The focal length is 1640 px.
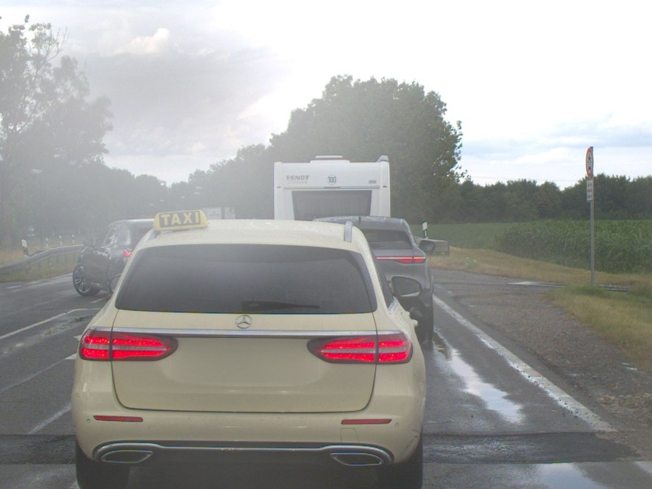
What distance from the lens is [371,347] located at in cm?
771

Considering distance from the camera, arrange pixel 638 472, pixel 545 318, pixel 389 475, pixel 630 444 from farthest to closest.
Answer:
1. pixel 545 318
2. pixel 630 444
3. pixel 638 472
4. pixel 389 475

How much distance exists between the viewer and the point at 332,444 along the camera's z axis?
7662 millimetres

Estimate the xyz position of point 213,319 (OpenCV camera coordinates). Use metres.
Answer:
(-0.53, 0.35, 7.79)

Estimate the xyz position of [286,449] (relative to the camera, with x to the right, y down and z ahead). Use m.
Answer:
(-0.18, 0.95, 7.65)

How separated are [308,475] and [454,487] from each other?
1794 mm

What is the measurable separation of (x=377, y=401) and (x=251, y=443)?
2.06ft

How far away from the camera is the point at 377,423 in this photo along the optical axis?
772cm

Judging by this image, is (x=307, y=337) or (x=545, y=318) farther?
(x=545, y=318)

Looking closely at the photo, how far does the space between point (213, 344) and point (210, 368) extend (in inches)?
5.6

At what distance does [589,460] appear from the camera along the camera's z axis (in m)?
10.2

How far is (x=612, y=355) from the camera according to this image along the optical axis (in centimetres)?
1890

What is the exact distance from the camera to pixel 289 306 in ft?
25.5

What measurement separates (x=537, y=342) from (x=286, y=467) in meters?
13.1

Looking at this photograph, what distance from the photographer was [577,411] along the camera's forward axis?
41.6ft

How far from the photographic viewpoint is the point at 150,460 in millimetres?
7681

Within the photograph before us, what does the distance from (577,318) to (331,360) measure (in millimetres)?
18634

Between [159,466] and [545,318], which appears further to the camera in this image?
[545,318]

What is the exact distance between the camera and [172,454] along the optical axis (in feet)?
25.2

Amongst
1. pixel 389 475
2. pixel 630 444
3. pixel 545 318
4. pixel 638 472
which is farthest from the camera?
pixel 545 318

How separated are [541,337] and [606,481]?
11.8 m

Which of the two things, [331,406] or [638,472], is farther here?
[638,472]

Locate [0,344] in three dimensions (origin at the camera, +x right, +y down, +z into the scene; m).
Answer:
(-3.96, 1.21, 19.96)
